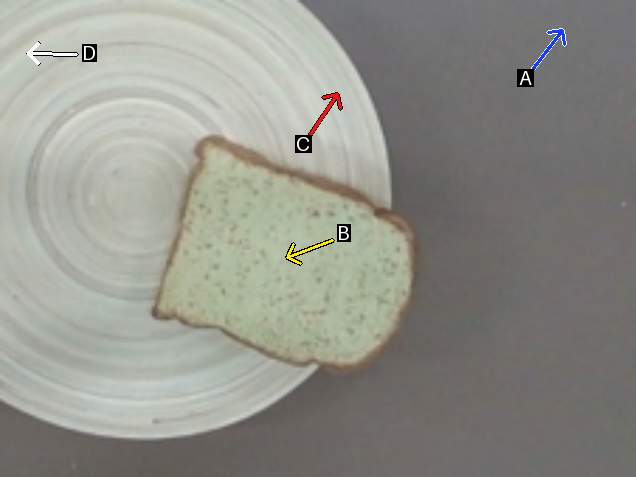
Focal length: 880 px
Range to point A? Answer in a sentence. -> The camera is 54.6cm from point A.
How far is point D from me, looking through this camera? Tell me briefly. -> 48.4cm from the camera.
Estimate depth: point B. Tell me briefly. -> Somewhere near 51.4cm.
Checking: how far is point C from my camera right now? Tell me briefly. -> Approximately 50.2cm.
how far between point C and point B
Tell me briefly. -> Estimated: 9.7cm.
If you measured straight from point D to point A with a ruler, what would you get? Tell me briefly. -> ~31.1cm
